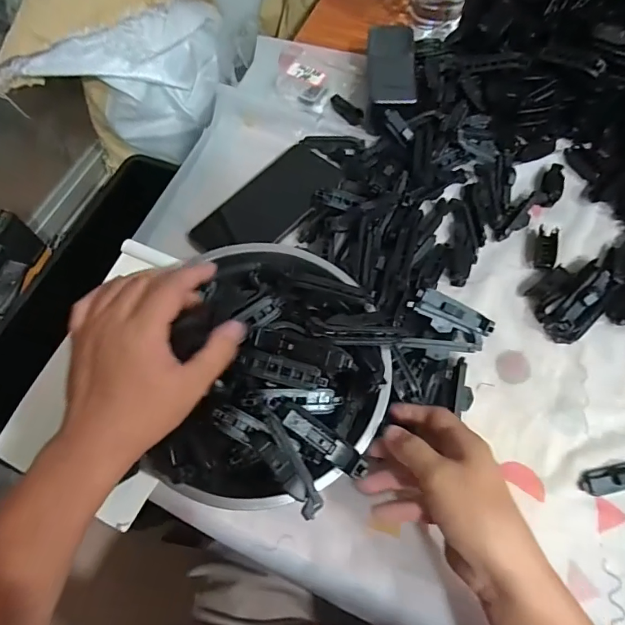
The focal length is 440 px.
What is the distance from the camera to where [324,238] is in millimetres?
441

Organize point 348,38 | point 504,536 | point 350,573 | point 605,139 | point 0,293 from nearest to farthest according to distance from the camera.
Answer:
point 504,536
point 350,573
point 605,139
point 348,38
point 0,293

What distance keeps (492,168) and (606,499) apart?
1.065ft

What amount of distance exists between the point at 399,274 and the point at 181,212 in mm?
248

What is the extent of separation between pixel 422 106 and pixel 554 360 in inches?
12.26

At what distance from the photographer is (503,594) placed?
24.6 cm

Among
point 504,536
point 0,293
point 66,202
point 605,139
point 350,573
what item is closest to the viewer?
point 504,536

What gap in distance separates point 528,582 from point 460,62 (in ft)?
1.713

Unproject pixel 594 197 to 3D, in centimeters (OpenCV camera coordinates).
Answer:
(29.5, -12.0, 46.3)

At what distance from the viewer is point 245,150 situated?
0.505 meters

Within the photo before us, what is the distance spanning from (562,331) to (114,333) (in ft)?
1.186

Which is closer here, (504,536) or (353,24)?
(504,536)

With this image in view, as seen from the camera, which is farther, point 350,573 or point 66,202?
point 66,202

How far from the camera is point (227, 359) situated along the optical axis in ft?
0.923

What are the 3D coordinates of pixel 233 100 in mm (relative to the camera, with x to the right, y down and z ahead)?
(-89, -240, 502)

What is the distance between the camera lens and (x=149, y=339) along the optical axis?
0.258m

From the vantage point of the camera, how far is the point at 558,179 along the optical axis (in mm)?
464

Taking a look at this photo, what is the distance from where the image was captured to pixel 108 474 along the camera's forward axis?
25.8 centimetres

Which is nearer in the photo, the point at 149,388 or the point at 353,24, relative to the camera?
the point at 149,388

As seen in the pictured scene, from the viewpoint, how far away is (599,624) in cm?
31.2

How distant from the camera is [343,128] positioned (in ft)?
1.673

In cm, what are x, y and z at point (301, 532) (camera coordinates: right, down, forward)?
(-0.8, 16.8, 33.8)

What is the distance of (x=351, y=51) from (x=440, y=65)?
125mm
